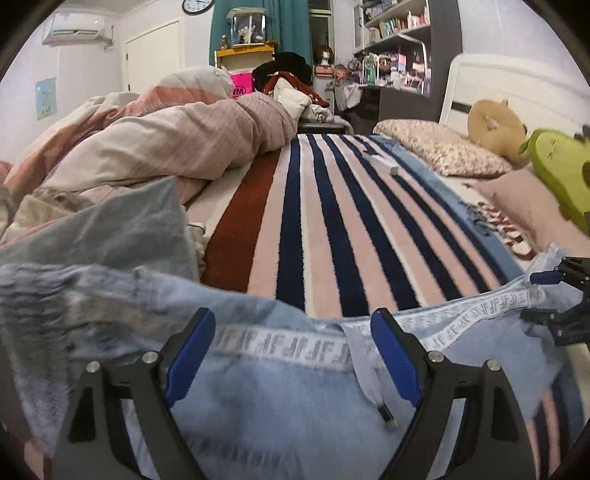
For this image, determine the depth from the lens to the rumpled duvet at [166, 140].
32.6 centimeters
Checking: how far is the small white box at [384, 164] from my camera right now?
57.8 centimeters
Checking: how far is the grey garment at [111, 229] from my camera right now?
12.2 centimeters
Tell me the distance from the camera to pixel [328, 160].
63.1 centimeters
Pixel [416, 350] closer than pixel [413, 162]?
Yes
